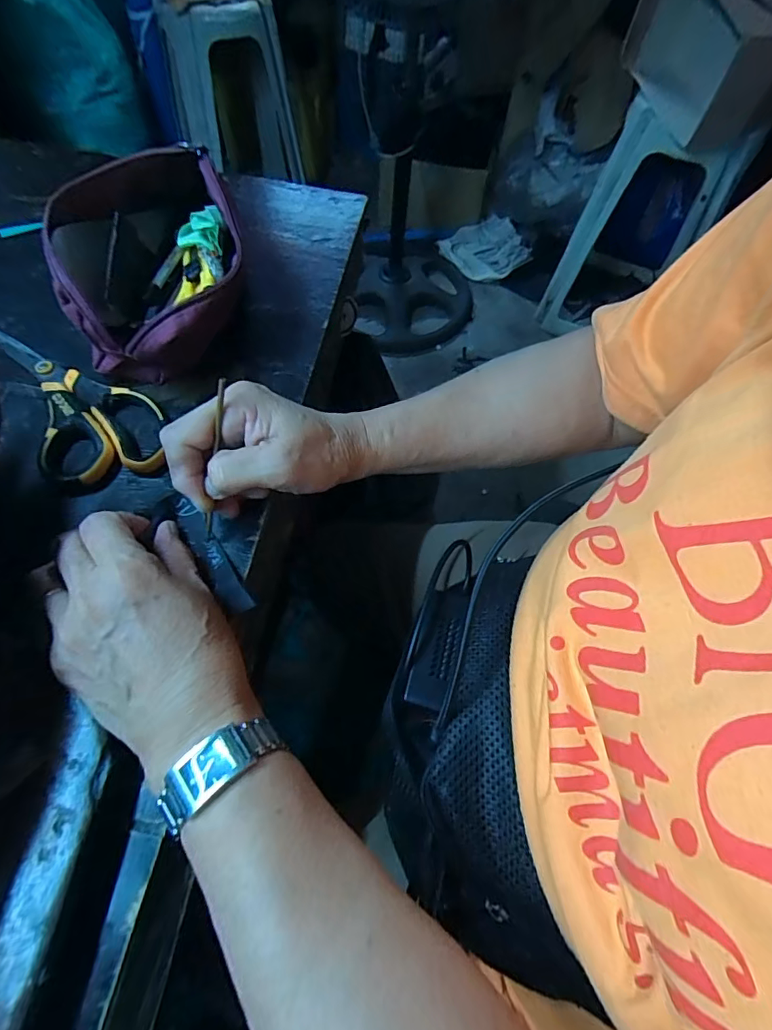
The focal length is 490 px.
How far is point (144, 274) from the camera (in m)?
0.338
